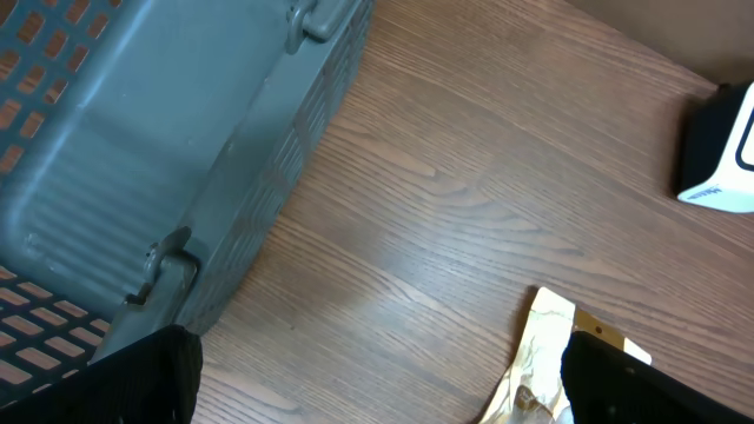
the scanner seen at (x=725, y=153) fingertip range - 45 centimeters.
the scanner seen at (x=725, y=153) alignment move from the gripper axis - 34 centimeters right and 4 centimeters down.
